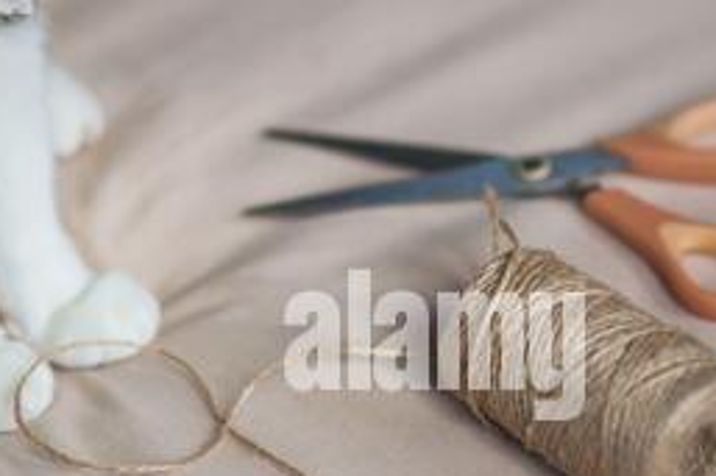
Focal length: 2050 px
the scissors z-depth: 62.2 cm.
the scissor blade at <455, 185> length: 11.4 cm.
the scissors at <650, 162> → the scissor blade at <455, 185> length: 6.0 cm.
